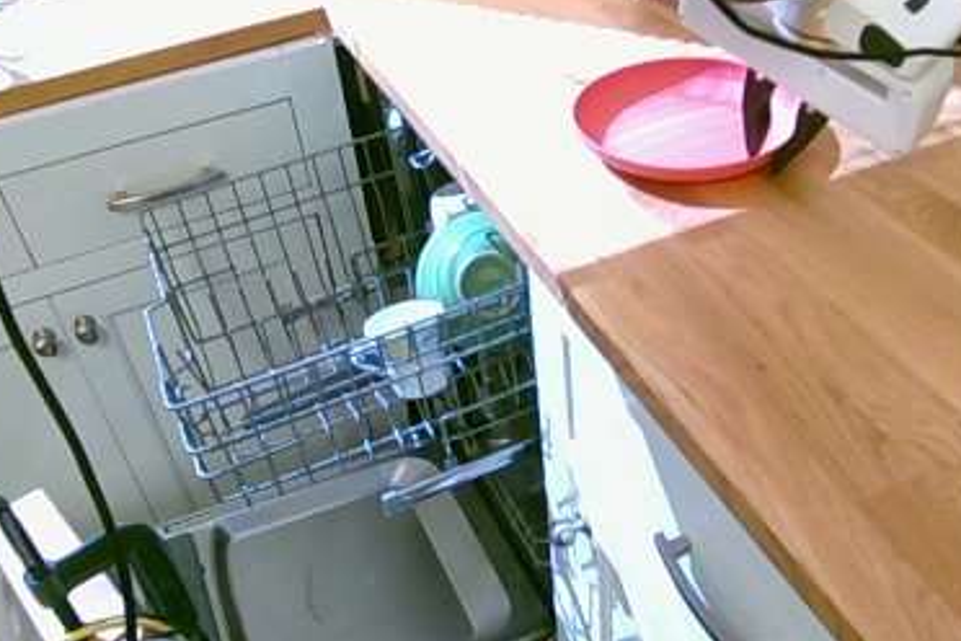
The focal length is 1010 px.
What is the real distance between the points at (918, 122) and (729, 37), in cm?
15.2
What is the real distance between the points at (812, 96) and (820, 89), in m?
0.012
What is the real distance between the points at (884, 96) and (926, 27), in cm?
6.1
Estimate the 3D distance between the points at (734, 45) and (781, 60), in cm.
4.0
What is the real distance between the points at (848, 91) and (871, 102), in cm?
1.8
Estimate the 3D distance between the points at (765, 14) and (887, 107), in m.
0.105
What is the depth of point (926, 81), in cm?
63.3
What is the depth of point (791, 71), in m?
0.711
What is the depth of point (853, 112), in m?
0.694
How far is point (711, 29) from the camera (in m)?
0.743
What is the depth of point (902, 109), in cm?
66.0
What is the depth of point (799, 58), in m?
0.699
